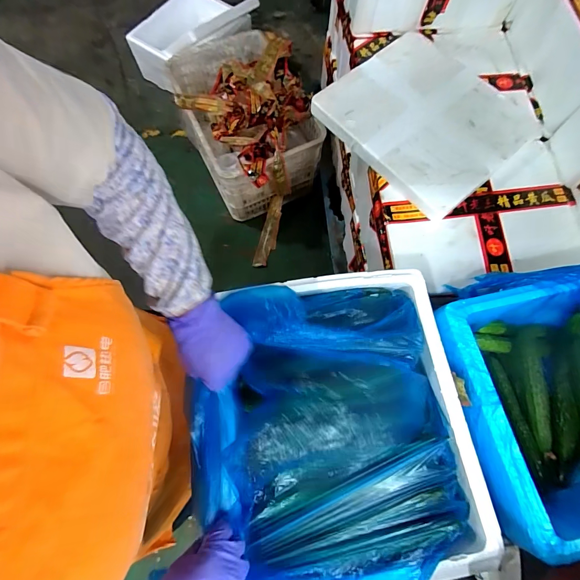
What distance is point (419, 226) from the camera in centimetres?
78.0

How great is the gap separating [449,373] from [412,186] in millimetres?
440

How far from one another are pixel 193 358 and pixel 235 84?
51.50 inches

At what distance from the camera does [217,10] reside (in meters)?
1.71

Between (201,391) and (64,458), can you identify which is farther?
(201,391)

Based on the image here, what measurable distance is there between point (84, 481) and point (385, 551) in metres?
0.43

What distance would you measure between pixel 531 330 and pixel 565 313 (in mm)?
75

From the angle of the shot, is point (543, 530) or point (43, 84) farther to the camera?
point (543, 530)

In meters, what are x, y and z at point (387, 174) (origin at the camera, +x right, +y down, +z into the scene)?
(0.233, -0.277, 0.805)

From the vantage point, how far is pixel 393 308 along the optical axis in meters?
0.56

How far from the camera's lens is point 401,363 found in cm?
51.9

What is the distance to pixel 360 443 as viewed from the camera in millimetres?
462

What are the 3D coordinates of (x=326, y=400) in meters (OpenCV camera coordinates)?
(0.048, 0.146, 0.443)

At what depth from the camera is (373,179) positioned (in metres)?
0.85

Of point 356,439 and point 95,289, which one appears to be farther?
point 356,439

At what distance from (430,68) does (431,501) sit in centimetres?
97.8

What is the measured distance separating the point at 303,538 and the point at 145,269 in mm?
399

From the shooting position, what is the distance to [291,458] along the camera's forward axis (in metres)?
0.43

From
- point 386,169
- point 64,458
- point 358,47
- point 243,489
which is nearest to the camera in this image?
point 64,458

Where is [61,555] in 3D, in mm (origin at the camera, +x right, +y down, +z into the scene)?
(-121, 140, 177)

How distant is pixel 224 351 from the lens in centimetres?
42.3

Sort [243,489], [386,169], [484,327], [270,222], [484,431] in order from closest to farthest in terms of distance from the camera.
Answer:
1. [243,489]
2. [484,431]
3. [484,327]
4. [386,169]
5. [270,222]

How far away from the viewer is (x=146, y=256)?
1.182 ft
